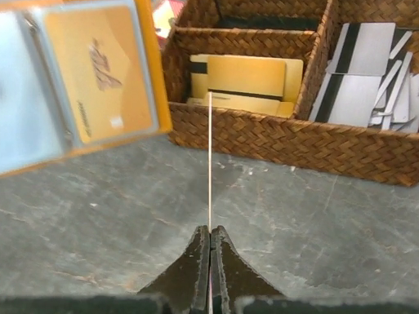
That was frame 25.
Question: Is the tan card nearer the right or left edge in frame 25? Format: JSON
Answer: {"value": "left"}

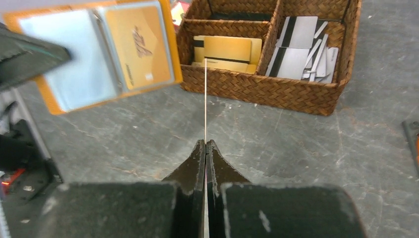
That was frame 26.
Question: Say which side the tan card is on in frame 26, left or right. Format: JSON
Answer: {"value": "left"}

